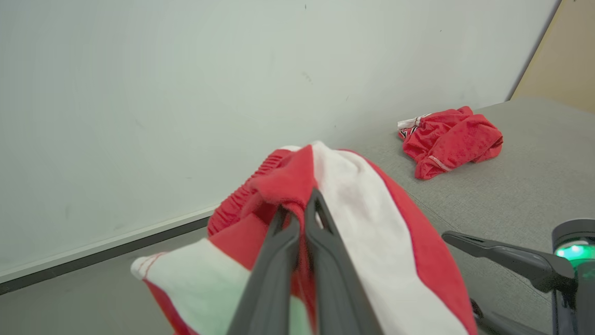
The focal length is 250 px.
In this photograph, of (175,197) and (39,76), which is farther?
(175,197)

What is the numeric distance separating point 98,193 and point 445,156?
2.547 feet

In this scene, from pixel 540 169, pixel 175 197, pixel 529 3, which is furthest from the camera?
pixel 529 3

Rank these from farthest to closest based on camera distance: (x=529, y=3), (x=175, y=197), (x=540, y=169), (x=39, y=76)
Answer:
(x=529, y=3), (x=175, y=197), (x=540, y=169), (x=39, y=76)

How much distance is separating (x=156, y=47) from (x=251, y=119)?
0.27 m

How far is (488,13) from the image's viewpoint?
3.210 ft

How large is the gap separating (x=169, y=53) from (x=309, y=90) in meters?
0.38

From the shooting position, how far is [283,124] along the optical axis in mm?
763

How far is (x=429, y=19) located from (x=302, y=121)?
547 millimetres

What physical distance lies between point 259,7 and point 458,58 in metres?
0.88

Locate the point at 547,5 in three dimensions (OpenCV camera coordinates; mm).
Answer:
(1213, -786, 1175)

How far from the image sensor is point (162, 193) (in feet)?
2.23

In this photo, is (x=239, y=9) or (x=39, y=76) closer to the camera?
(x=39, y=76)

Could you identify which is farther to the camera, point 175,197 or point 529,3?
point 529,3

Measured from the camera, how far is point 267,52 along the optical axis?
2.057 feet

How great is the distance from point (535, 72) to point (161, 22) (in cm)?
181.5

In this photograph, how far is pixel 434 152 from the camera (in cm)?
50.2

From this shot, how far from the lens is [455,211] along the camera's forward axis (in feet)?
1.50

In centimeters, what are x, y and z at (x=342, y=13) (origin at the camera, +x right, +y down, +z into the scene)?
(11.7, -40.4, 66.9)

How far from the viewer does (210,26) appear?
0.54m

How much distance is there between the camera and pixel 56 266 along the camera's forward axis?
61.7cm

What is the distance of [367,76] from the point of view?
0.83 meters

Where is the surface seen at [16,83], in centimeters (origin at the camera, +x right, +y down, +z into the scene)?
(-49.3, -14.8, 42.0)
